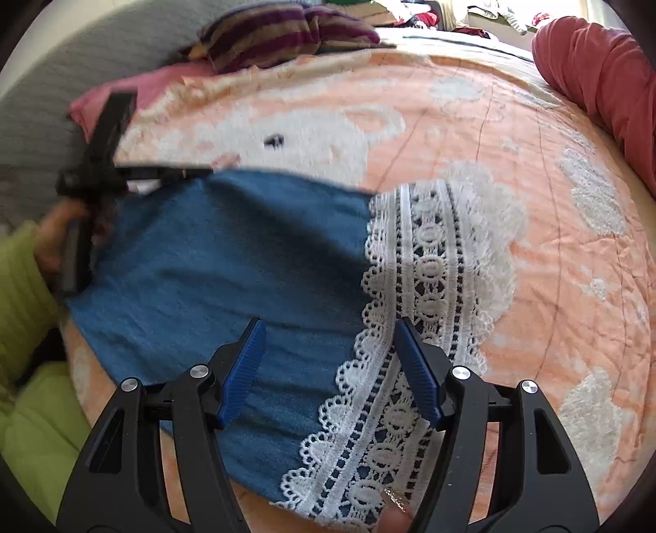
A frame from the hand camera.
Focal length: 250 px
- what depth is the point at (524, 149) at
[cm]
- 19.6 centimetres.
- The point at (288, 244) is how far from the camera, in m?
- 0.160 metres.
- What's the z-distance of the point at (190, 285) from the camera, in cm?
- 15.7 centimetres.
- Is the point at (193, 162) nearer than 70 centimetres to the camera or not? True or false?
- True.
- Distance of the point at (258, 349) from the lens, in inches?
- 4.1 inches.
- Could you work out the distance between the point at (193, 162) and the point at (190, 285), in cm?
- 25.2 centimetres.
